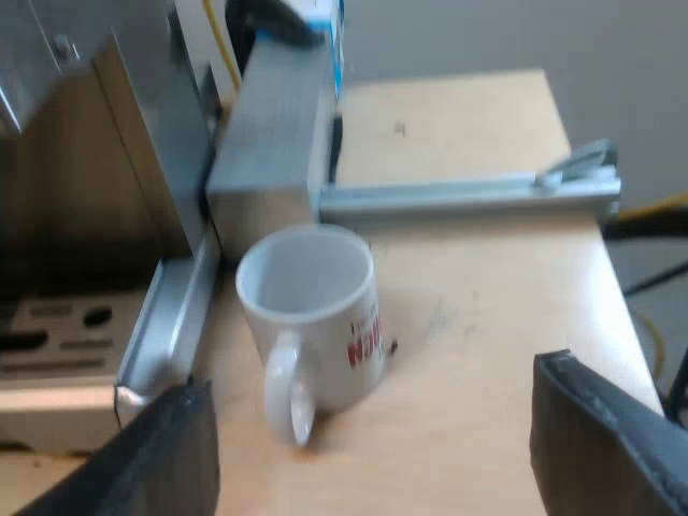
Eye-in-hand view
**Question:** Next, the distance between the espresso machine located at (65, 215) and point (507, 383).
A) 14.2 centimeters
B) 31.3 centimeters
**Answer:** B) 31.3 centimeters

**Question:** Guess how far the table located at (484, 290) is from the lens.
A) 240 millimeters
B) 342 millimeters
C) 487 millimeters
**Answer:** C) 487 millimeters

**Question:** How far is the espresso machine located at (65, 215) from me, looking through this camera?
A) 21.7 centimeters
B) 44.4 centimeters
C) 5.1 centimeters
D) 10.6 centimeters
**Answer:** B) 44.4 centimeters

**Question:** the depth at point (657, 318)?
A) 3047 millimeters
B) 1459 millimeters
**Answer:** B) 1459 millimeters

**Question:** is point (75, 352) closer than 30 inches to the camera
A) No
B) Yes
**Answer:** B) Yes

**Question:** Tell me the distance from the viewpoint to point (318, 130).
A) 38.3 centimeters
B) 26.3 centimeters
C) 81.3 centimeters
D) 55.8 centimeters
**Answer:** D) 55.8 centimeters

